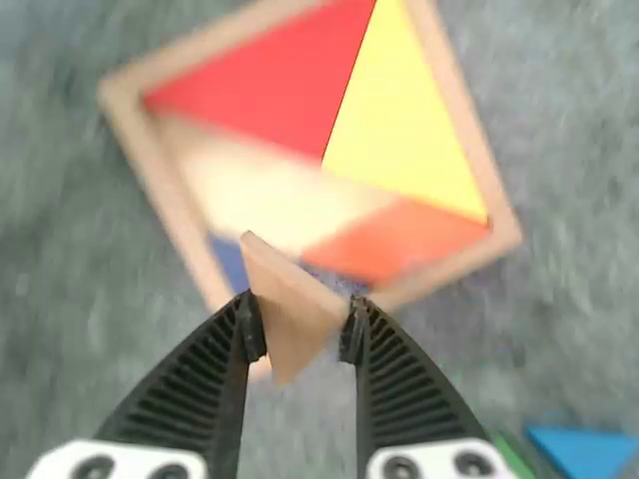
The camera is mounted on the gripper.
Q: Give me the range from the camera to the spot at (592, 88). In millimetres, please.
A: 182
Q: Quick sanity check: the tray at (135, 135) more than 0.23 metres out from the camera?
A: no
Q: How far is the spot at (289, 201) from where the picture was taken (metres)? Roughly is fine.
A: 0.18
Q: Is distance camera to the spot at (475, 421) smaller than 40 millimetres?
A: no
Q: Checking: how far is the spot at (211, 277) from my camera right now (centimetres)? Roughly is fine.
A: 17
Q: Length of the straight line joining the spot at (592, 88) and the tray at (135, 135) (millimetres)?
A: 179
